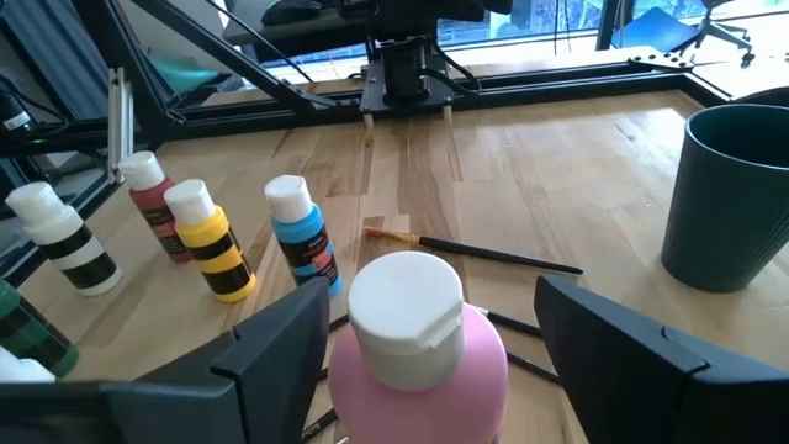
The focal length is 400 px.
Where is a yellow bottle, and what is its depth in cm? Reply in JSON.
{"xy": [204, 230], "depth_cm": 27.5}
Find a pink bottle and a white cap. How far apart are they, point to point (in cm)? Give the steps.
Pink bottle: at (417, 365), depth ≈ 8.9 cm
White cap: at (407, 289), depth ≈ 9.2 cm
Difference in the image plane ≈ 1.7 cm
Depth difference = 9.2 - 8.9 = 0.3 cm
Total distance = √(difference in the image plane² + depth difference²) = √(1.7² + 0.3²) = 1.7 cm
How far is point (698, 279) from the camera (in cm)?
27.2
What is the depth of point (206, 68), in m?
3.300
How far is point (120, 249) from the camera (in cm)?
38.7
